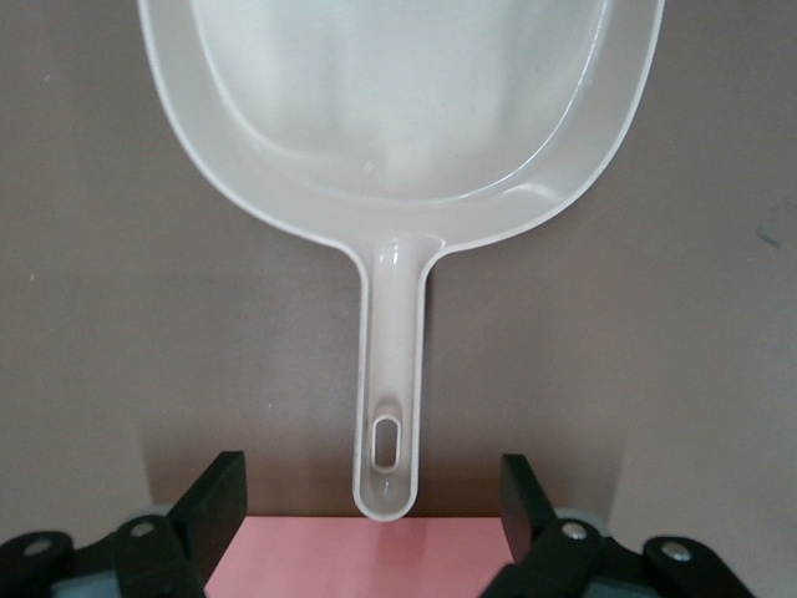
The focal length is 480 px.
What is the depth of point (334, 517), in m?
0.346
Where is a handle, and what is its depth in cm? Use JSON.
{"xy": [396, 268], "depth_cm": 22.6}
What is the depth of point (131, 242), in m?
0.272
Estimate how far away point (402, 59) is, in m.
0.243
